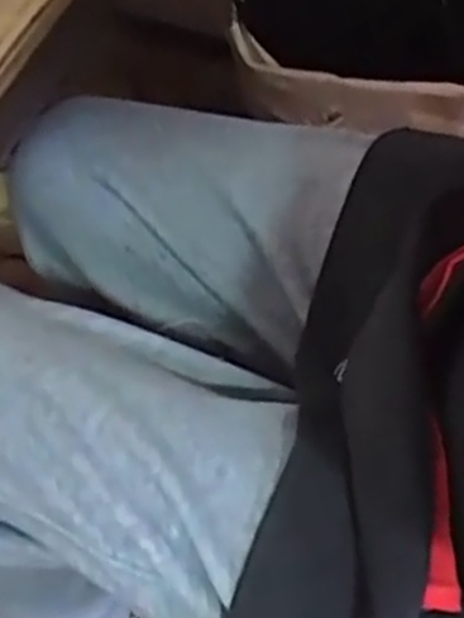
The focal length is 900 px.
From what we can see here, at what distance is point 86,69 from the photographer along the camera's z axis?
1.081 meters

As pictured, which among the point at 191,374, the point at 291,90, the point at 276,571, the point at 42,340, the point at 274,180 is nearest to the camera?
the point at 276,571

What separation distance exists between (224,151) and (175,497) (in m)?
0.253

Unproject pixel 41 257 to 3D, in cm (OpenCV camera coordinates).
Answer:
(-13.4, -3.6, 62.6)

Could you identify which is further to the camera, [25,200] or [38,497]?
[25,200]

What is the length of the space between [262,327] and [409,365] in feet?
0.419

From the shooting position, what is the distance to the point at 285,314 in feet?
1.886

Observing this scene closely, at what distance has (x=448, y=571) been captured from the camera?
1.320 ft

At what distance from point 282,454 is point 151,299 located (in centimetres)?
18.3

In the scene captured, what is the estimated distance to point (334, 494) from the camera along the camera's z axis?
43.3 cm

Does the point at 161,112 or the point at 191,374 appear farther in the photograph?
the point at 161,112

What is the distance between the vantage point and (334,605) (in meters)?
0.405

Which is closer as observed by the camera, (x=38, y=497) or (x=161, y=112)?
(x=38, y=497)

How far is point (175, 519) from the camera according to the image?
0.433 meters

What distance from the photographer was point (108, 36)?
1.051 metres

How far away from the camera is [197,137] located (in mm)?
595

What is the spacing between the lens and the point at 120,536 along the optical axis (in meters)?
0.431

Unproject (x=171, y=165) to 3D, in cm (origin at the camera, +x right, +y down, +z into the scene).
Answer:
(-4.0, -9.3, 58.5)

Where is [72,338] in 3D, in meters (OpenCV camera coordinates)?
(-0.084, 0.016, 0.470)

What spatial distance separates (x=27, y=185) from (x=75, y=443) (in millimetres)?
228

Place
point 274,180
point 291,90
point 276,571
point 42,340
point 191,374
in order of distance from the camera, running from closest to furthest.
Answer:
point 276,571
point 42,340
point 191,374
point 274,180
point 291,90

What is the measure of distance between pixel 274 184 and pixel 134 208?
9.2 centimetres

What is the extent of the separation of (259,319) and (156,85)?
62.6cm
